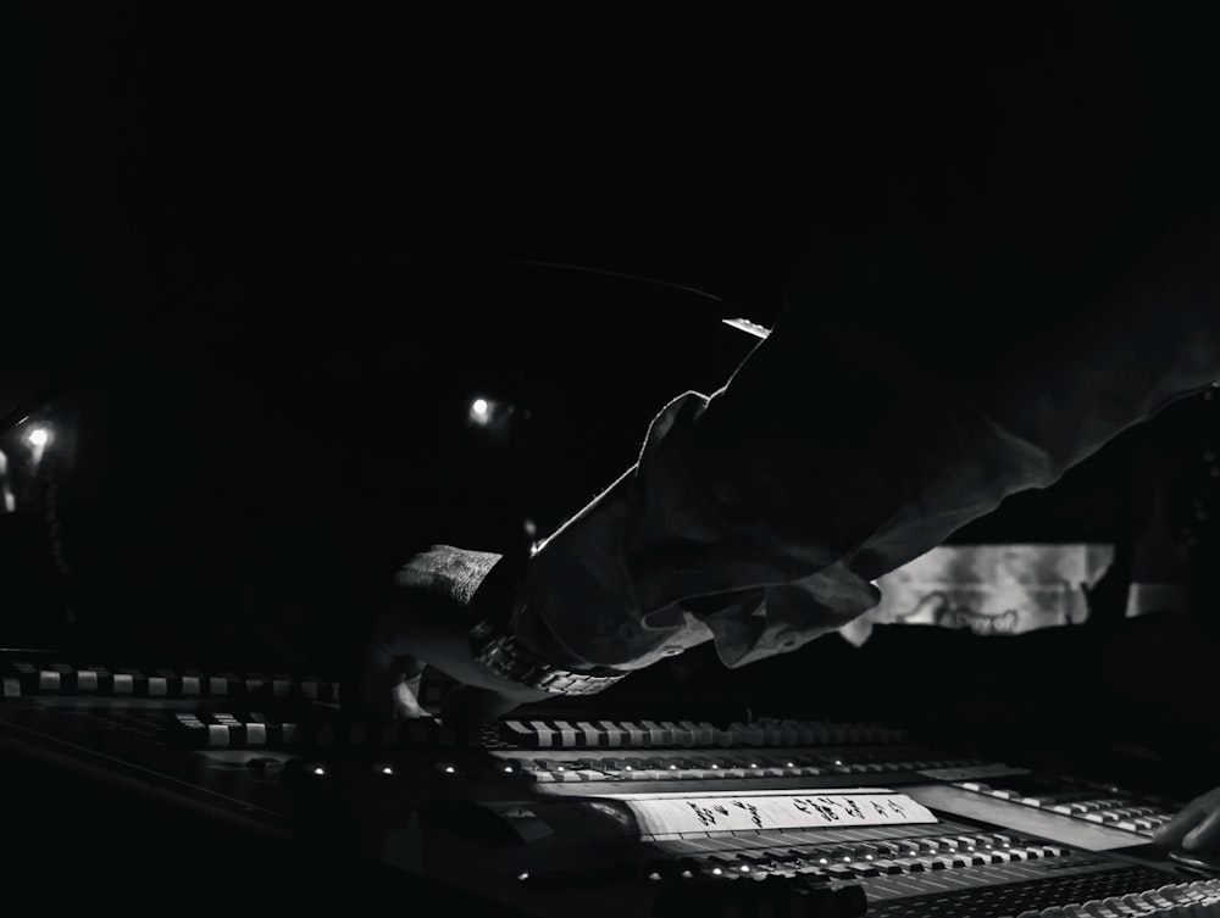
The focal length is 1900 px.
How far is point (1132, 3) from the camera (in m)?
0.868
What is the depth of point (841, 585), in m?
0.991
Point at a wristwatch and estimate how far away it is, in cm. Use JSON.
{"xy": [528, 662], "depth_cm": 114.2}
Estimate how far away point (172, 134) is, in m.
1.536
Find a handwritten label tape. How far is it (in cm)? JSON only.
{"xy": [775, 811], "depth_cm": 118.9}
